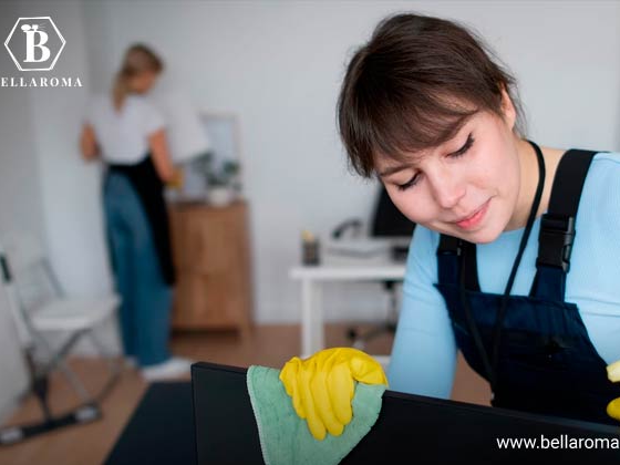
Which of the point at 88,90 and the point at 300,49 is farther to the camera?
the point at 88,90

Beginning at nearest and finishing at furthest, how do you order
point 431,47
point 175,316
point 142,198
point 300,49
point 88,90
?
point 431,47 → point 300,49 → point 88,90 → point 142,198 → point 175,316

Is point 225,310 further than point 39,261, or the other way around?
point 225,310

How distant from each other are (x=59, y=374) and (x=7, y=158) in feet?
4.63

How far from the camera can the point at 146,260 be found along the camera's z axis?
234 centimetres

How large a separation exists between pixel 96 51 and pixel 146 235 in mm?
1315

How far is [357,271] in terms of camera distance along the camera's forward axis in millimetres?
1992

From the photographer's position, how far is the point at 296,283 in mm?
2904

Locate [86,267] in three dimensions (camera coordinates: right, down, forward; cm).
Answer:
(-84, 13, 217)

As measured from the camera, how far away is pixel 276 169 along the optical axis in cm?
277

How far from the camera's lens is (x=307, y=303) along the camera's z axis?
6.72 ft

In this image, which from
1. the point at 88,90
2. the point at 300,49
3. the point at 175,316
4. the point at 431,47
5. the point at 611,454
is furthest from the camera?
the point at 175,316

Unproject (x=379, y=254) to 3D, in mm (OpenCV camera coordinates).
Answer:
(257, 80, 2113)

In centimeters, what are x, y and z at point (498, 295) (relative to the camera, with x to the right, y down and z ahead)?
(23, 8, 70)

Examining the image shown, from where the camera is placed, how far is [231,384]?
0.49 meters

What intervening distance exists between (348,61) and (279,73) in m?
0.72

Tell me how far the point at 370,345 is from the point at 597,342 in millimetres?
1967

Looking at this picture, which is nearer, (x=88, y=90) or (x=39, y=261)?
(x=88, y=90)

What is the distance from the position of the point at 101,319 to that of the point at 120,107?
0.78 m

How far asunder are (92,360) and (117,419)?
0.48 meters

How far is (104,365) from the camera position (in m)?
2.43

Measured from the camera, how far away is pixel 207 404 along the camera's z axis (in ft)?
1.65

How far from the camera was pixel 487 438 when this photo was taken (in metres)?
0.42
